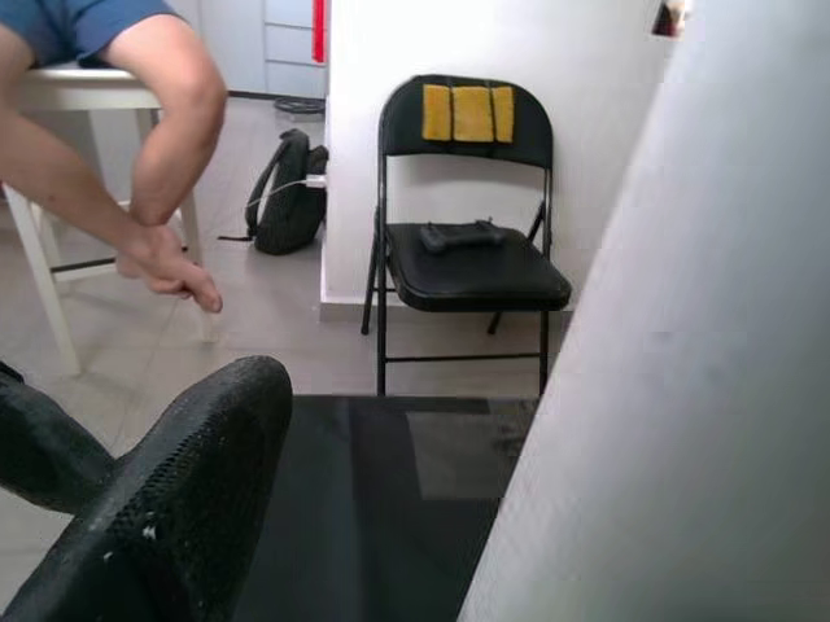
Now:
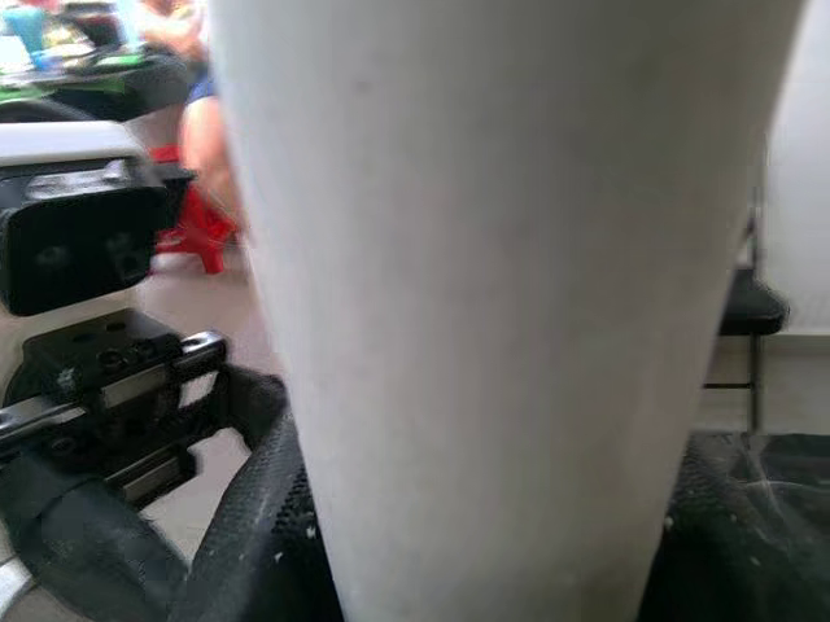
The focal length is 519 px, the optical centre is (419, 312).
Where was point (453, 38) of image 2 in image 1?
out of view
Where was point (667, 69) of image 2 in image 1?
out of view
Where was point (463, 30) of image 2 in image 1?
out of view
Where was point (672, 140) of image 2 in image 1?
out of view
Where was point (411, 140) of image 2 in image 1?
out of view
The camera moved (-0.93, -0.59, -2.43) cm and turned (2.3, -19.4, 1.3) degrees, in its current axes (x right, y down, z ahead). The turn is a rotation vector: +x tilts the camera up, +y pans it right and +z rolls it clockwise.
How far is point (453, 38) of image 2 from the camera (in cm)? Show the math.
Same point in image 1: out of view, so can't triangulate
Estimated depth ≈ 4.0 cm
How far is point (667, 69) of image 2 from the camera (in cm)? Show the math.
Same point in image 1: out of view, so can't triangulate
Estimated depth ≈ 4.1 cm
